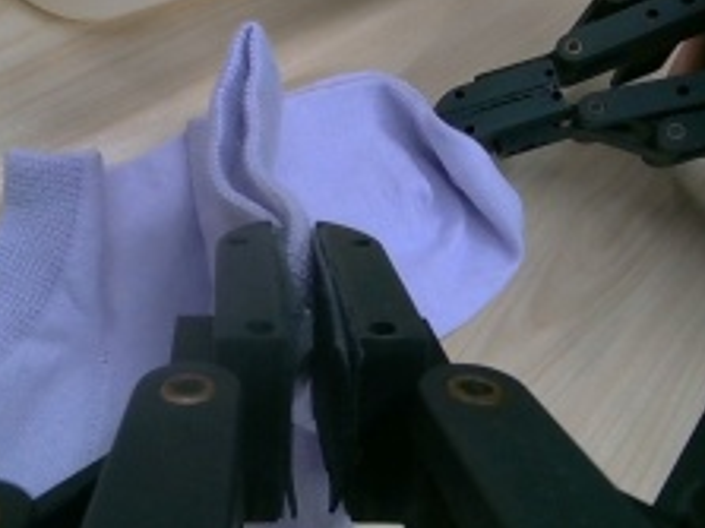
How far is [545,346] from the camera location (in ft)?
0.816

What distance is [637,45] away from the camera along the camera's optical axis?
225 mm

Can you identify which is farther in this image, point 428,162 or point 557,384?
point 557,384

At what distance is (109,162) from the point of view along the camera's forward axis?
0.171 meters

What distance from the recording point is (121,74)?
0.593ft

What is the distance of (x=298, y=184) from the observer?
19.8 cm

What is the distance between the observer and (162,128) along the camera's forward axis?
18.4 centimetres

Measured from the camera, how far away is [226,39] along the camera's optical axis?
207mm

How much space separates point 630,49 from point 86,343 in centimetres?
18.3

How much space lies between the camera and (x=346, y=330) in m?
0.085

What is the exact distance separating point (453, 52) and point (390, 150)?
7.4 centimetres

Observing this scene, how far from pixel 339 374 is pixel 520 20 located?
0.259 meters

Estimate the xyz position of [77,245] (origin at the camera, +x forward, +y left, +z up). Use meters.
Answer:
(0.148, 0.063, 0.004)

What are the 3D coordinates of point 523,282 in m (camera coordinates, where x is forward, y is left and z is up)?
(0.253, -0.057, -0.006)

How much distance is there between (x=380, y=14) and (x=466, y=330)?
0.118m

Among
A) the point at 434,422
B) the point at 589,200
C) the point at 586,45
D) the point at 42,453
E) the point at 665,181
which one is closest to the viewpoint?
the point at 434,422

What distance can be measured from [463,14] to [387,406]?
236 millimetres

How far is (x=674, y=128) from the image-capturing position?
21.2 centimetres

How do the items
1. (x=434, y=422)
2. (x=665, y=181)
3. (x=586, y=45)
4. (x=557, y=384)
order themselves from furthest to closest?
(x=665, y=181), (x=557, y=384), (x=586, y=45), (x=434, y=422)

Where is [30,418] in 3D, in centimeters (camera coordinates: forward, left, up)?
(12.8, 6.4, -3.1)

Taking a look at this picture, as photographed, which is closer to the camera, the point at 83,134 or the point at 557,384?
the point at 83,134

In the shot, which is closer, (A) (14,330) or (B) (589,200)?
(A) (14,330)

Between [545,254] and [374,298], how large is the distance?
188 millimetres
